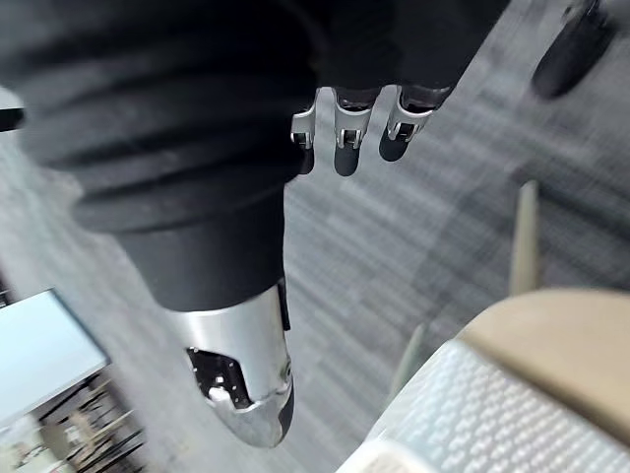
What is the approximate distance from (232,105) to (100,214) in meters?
0.04

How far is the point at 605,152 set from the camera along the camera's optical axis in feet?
1.66

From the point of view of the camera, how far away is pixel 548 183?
0.57m

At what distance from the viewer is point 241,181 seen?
73mm

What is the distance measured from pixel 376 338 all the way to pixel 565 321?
780mm

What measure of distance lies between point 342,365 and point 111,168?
1.25 m

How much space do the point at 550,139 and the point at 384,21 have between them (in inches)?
23.87

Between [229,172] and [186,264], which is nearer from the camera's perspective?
[229,172]

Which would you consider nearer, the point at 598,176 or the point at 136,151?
the point at 136,151

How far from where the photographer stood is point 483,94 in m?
0.57

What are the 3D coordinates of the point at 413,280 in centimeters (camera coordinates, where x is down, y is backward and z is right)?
(8.8, -82.5, 29.6)

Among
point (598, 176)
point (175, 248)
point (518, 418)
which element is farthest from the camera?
point (598, 176)

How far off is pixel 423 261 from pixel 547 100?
1.353ft

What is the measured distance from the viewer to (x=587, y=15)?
437mm

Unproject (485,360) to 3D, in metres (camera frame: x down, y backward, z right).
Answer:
(0.094, -0.253, 0.152)

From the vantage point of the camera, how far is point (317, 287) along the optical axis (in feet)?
3.52

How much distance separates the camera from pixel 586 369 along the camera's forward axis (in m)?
0.27

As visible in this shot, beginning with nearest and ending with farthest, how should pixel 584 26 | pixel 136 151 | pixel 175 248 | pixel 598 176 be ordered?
pixel 136 151 < pixel 175 248 < pixel 584 26 < pixel 598 176

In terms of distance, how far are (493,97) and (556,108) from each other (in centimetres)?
10.4

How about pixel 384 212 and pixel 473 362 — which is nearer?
pixel 473 362

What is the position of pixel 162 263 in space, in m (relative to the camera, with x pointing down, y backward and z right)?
(0.005, -0.103, -0.050)

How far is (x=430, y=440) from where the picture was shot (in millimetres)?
198

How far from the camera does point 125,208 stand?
0.217 feet
